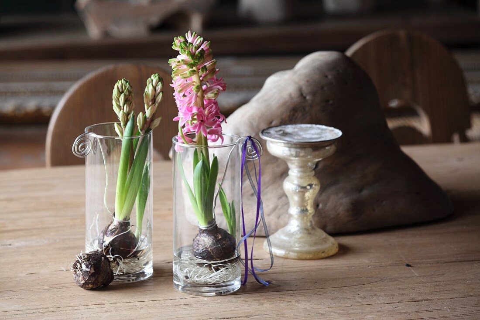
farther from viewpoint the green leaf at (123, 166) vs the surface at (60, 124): The surface at (60, 124).
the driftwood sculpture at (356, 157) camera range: 1.48 meters.
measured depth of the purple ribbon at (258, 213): 1.24 meters.
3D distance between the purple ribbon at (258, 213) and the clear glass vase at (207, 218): 0.08 meters.
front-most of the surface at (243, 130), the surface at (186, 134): The surface at (186, 134).
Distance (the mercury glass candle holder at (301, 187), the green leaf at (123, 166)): 0.27 meters.
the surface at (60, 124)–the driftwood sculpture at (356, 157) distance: 0.70 meters.
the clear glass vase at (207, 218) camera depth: 1.20 meters.
